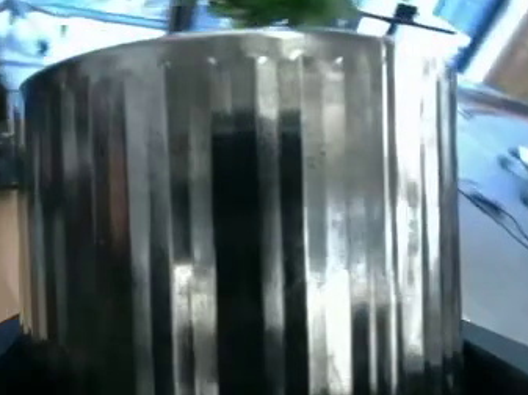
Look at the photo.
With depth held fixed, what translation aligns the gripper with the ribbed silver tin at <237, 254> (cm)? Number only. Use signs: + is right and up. (-0.5, +3.1)
